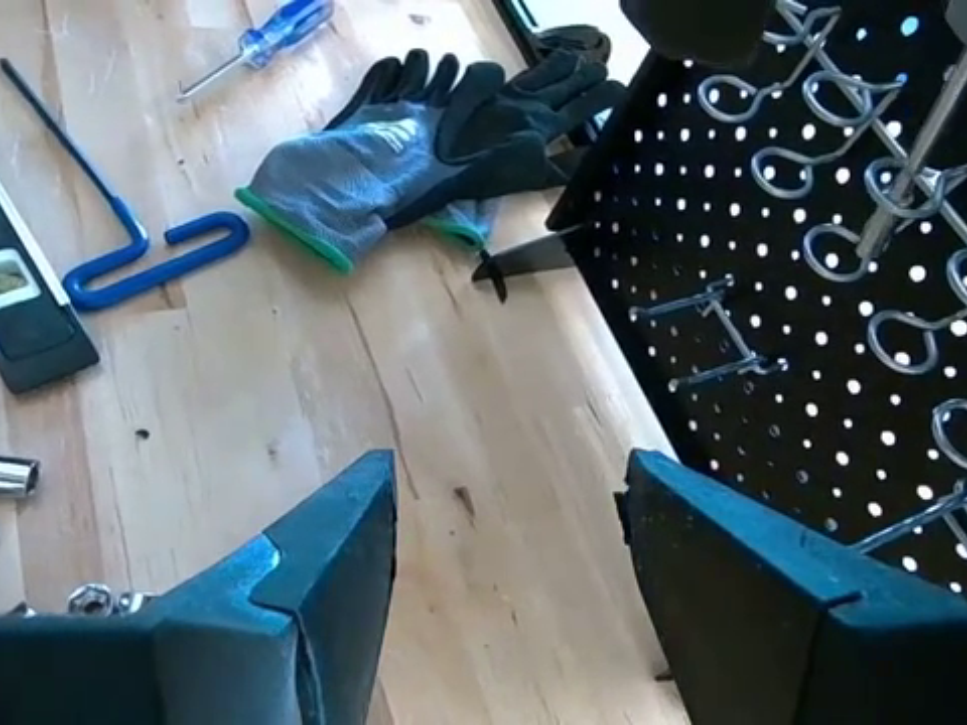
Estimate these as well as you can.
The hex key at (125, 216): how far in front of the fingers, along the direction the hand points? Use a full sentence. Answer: The fingertips would draw even with the hex key at (125, 216) after a forward move of 0.268 meters.
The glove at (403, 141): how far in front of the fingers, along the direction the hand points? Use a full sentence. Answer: The fingertips would draw even with the glove at (403, 141) after a forward move of 0.351 meters.
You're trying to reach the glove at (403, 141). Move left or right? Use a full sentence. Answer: With the gripper as reference, the glove at (403, 141) sits to the left.
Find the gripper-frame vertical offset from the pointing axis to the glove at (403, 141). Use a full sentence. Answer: The gripper's vertical error to the glove at (403, 141), expressed in its own frame, is 0.042 meters up.
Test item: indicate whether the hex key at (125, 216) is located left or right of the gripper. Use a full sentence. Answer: To grasp the hex key at (125, 216), the jaws have to slide left.
